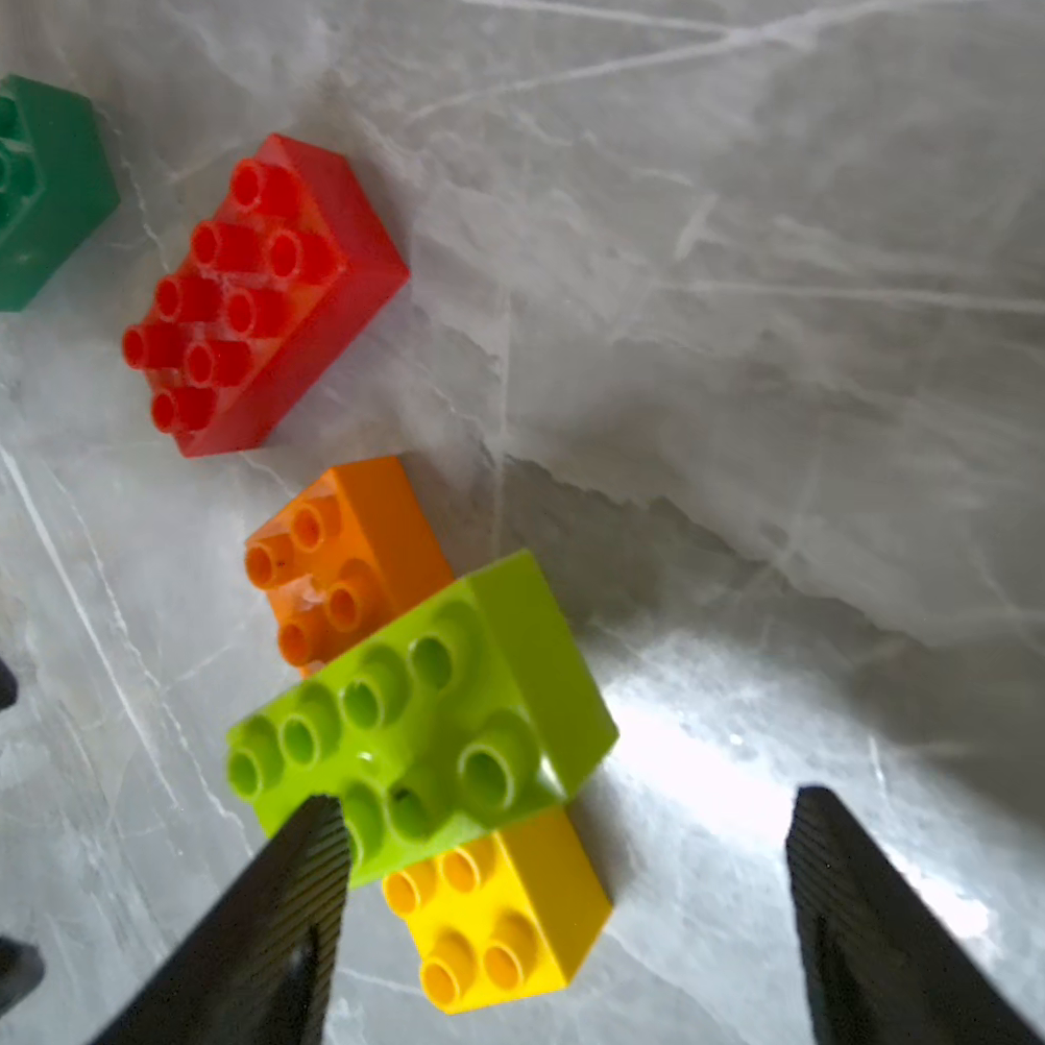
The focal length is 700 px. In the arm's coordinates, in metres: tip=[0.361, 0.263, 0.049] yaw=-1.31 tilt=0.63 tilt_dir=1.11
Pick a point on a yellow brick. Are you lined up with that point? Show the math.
Yellow brick: at (502, 904)
Spot straight below the gripper: (577, 808)
Offset right in the picture: about -0.021 m
Offset up in the picture: about -0.029 m
Picture right, in the arm's axes = (cos(yaw), sin(yaw)) = (cos(-1.31), sin(-1.31)) = (0.258, -0.966)
Picture up, in the arm's axes = (-sin(yaw), cos(yaw)) = (0.966, 0.258)
Move = offset right * picture right + offset up * picture up = -0.021 * (0.258, -0.966) + (-0.029) * (0.966, 0.258) = (-0.033, 0.013) m
New position = tip + move = (0.361, 0.263) + (-0.033, 0.013) = (0.328, 0.276) m
Length of the move = sqrt((-0.033)^2 + 0.013^2) = 0.035 m
Lined up (within 0.02 m)? 0.035 >= 0.02, so no
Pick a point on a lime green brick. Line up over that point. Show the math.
Lime green brick: at (453, 727)
Spot straight below the gripper: (577, 808)
Offset right in the picture: about -0.017 m
Offset up in the picture: about 0.011 m
Picture right, in the arm's axes = (cos(yaw), sin(yaw)) = (cos(-1.31), sin(-1.31)) = (0.258, -0.966)
Picture up, in the arm's axes = (-sin(yaw), cos(yaw)) = (0.966, 0.258)
Move = offset right * picture right + offset up * picture up = -0.017 * (0.258, -0.966) + 0.011 * (0.966, 0.258) = (0.006, 0.019) m
New position = tip + move = (0.361, 0.263) + (0.006, 0.019) = (0.367, 0.282) m
Length of the move = sqrt(0.006^2 + 0.019^2) = 0.01992 m
Lined up before the move (within 0.02 m)? 0.01992 < 0.02, so yes
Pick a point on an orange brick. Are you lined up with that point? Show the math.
Orange brick: at (348, 561)
Spot straight below the gripper: (577, 808)
Offset right in the picture: about -0.054 m
Offset up in the picture: about 0.025 m
Picture right, in the arm's axes = (cos(yaw), sin(yaw)) = (cos(-1.31), sin(-1.31)) = (0.258, -0.966)
Picture up, in the arm's axes = (-sin(yaw), cos(yaw)) = (0.966, 0.258)
Move = offset right * picture right + offset up * picture up = -0.054 * (0.258, -0.966) + 0.025 * (0.966, 0.258) = (0.010, 0.059) m
New position = tip + move = (0.361, 0.263) + (0.010, 0.059) = (0.371, 0.322) m
Length of the move = sqrt(0.010^2 + 0.059^2) = 0.060 m
Lined up (within 0.02 m)? 0.060 >= 0.02, so no
